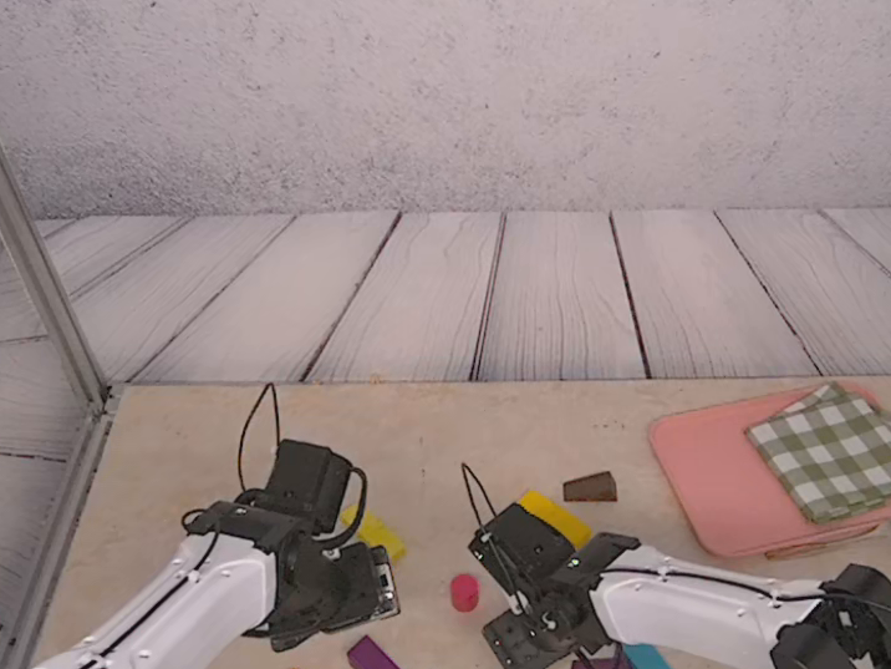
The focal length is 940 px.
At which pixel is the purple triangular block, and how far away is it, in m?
(372, 663), 0.973 m
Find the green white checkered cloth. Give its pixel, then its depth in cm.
(840, 456), 113.9 cm
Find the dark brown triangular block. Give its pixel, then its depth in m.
(600, 488), 1.123 m
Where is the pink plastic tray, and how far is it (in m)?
(782, 475), 1.125 m
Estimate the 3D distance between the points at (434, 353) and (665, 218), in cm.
34.1
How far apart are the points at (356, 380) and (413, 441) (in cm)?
15.0
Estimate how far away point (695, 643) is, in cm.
64.3
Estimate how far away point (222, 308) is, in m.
1.182
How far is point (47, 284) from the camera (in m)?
1.120
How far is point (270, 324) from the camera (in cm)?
120.4
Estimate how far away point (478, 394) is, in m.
1.243
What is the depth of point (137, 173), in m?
1.040
